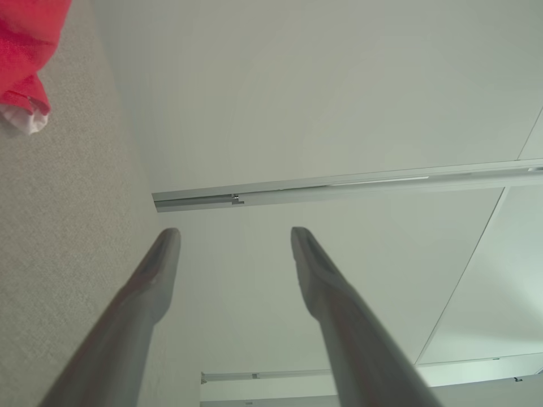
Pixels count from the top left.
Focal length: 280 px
Could you estimate how far the point at column 449, row 259 is from the camera? (in millimeters) Digits only. 728
Could you estimate how far the point at column 241, row 112 is from the camera? (in millimeters) Digits only. 475
Could you estimate how far the point at column 416, row 50 is from the camera? (in millimeters) Digits only. 441
Could you estimate how far the point at column 301, row 140 is from the camera? (in millimeters) Digits only. 519
Could you estimate how far the point at column 523, row 91 is from the camera? (in millimeters) Digits only. 494
Could you estimate how far the point at column 239, row 176 is from the camera? (in millimeters) Digits only. 571
